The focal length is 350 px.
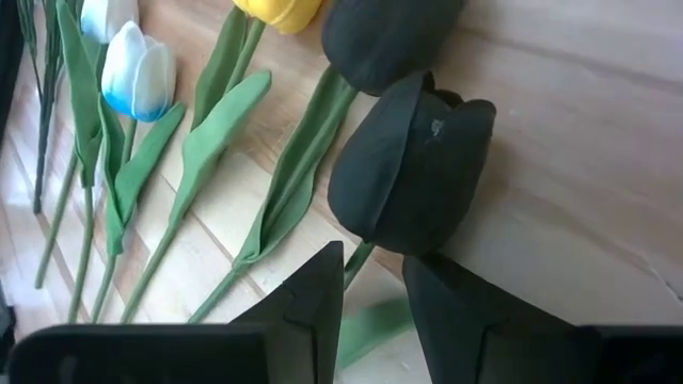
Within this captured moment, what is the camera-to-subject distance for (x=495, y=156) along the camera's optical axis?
0.10m

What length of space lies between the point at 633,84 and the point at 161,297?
0.22 metres

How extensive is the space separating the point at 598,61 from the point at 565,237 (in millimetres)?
44

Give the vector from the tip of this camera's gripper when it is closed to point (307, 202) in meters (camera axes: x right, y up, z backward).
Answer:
(-0.024, 0.015, -0.025)

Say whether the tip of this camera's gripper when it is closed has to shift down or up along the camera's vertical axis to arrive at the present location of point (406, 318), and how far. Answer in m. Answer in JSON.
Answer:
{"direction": "down", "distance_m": 0.021}

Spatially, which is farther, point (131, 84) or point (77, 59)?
point (77, 59)

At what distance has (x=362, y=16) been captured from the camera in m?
0.09

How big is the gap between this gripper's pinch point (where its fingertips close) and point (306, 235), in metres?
0.04

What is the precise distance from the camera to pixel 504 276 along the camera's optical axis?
3.68 inches

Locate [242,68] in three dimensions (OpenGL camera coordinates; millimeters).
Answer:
(-46, 58, -160)

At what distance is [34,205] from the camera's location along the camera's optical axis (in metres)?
0.33

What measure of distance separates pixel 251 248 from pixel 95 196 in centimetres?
18.2

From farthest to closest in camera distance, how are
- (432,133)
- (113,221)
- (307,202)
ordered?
(113,221) → (307,202) → (432,133)

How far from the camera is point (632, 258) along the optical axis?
78mm

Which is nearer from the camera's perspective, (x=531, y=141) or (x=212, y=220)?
(x=531, y=141)

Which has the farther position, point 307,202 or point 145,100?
point 145,100

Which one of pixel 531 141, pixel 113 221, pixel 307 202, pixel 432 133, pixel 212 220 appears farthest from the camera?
pixel 113 221

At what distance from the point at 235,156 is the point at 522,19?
0.13 meters

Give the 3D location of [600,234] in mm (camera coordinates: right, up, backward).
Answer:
(62, -10, -82)

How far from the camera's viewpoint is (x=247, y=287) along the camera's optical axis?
0.503ft

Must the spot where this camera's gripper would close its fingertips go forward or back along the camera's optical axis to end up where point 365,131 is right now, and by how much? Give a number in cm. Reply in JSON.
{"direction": "back", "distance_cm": 2.8}

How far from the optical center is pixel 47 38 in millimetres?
315

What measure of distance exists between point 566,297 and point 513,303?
3.0 cm

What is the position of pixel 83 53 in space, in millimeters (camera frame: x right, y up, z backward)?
(-178, 96, -235)

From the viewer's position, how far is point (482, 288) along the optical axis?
72 mm

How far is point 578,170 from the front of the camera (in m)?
0.09

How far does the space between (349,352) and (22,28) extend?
0.53 meters
